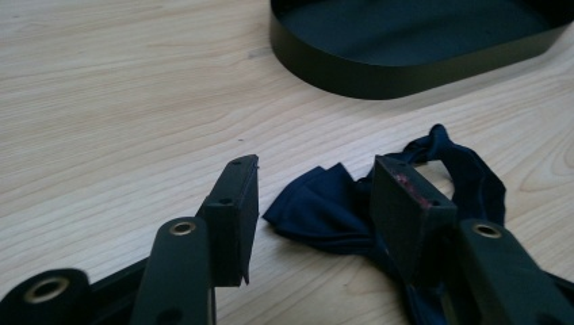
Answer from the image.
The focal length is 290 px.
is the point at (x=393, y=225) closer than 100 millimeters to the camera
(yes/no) Yes.
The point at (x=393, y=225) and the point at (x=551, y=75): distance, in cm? Around 26.9 centimeters.
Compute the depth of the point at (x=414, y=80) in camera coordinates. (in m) Around 0.208 meters.
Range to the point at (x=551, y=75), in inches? Around 9.8 inches.
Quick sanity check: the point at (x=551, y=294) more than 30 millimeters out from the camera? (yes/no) Yes.
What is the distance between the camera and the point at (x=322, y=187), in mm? Around 154 millimeters.
